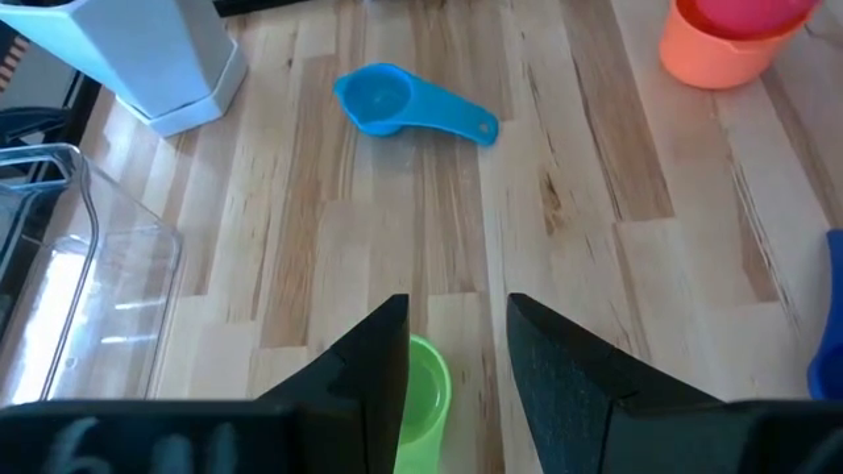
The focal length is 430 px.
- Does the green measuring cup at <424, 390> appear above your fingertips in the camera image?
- No.
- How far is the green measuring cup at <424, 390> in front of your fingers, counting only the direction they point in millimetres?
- 130 mm in the pointing direction.
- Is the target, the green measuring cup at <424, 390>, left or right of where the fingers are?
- It's left for the green measuring cup at <424, 390>.
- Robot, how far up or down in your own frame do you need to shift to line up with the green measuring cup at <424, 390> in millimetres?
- 130 mm down in the wrist view.
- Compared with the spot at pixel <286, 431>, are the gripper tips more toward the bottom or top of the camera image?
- The gripper tips are nearer the top of the camera image than the spot at pixel <286, 431>.
